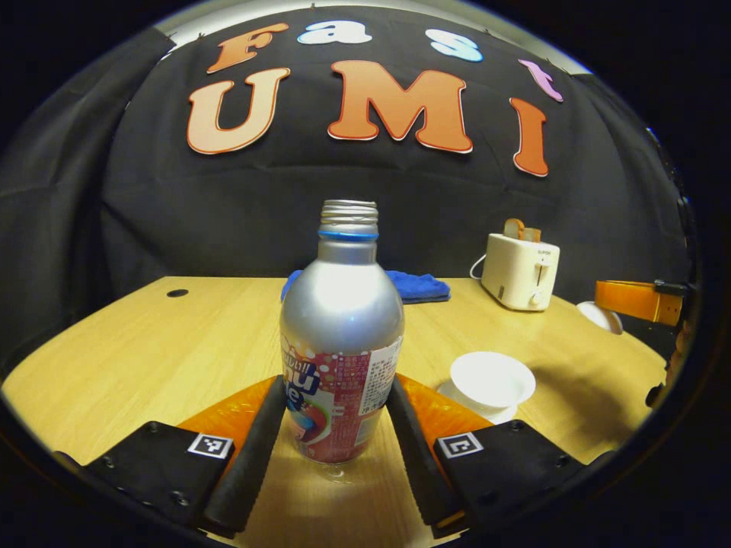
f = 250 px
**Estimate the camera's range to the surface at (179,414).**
14.0 cm

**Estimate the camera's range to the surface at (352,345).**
9.4 cm

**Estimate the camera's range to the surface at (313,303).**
9.7 cm

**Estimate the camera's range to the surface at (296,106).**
45.1 cm

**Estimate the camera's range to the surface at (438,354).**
29.9 cm

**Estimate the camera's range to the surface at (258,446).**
7.0 cm

